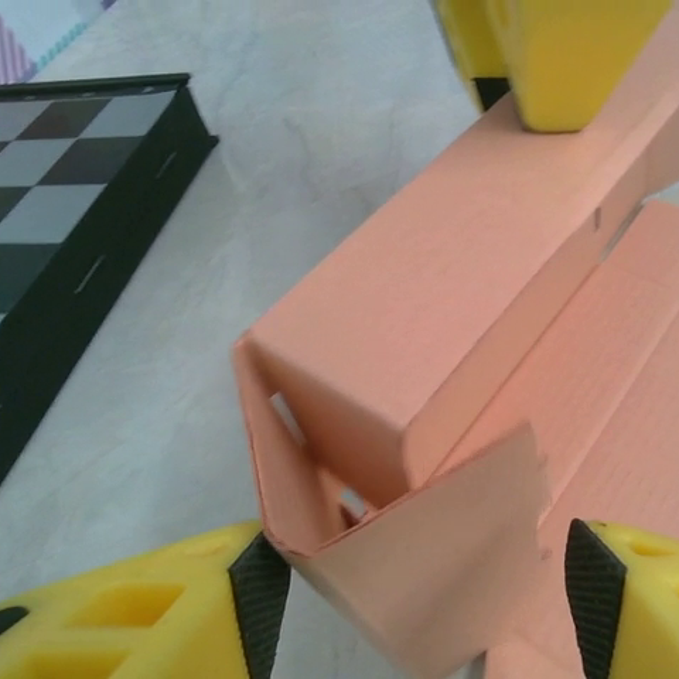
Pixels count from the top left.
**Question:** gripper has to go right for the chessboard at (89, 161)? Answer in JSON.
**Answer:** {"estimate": false}

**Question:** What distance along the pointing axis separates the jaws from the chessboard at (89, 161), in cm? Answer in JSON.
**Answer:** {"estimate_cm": 21.3}

